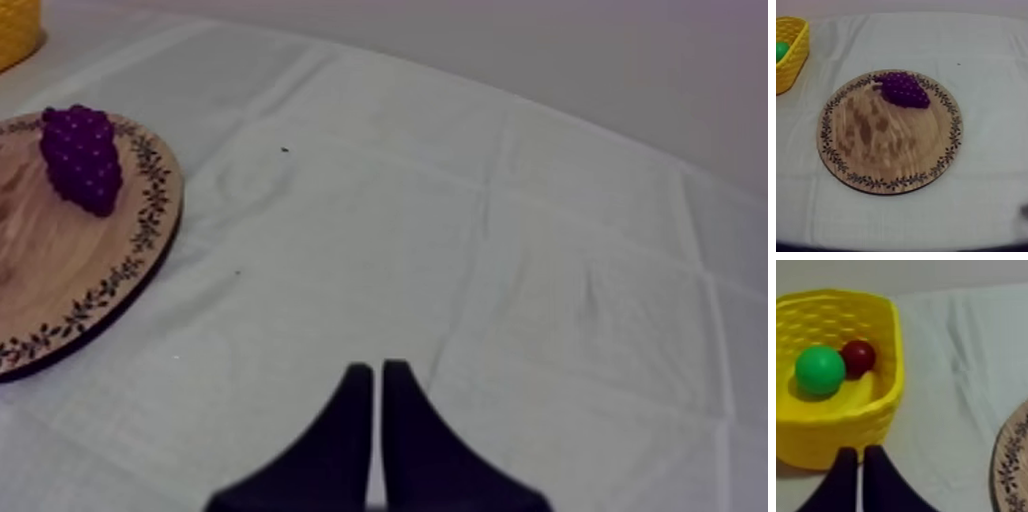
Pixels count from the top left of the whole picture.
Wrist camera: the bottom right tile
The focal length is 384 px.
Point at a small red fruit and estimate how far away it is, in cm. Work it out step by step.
Position in the image: (858, 357)
Opposite edges: (854, 340), (863, 374)
Apparent size = √((863 − 854)² + (374 − 340)²) = 35 px
Actual size ≈ 4.8 cm
Distance from the camera = focal length × actual size / apparent size = 384 × 4.8 / 35 = 52.7 cm
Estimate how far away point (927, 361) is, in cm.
55.6
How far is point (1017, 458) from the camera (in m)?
0.403
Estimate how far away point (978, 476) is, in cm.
40.1
